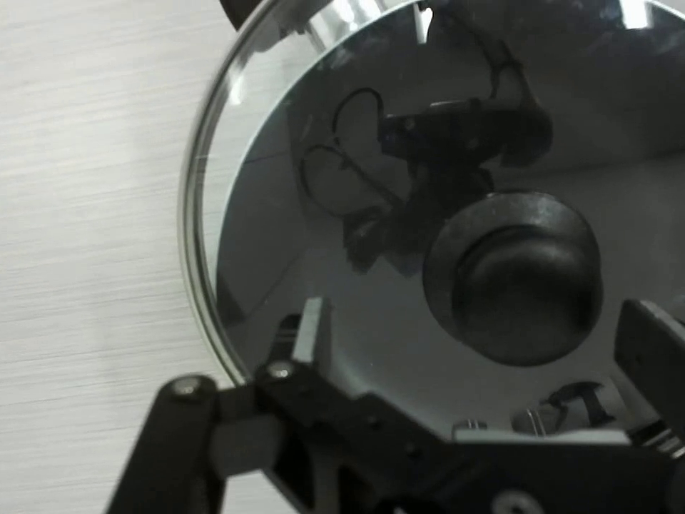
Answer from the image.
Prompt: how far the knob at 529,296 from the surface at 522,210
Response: 3.0 centimeters.

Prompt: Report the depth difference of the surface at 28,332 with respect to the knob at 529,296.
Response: 21.3 centimeters.

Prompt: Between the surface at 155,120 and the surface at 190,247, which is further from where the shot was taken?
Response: The surface at 155,120.

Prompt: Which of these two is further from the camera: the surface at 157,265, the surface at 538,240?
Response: The surface at 157,265.

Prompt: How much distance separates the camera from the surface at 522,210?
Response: 16.8 centimeters.

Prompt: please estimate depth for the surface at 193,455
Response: 9.1 centimeters.

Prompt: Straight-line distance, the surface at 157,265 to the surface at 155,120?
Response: 9.2 centimeters.

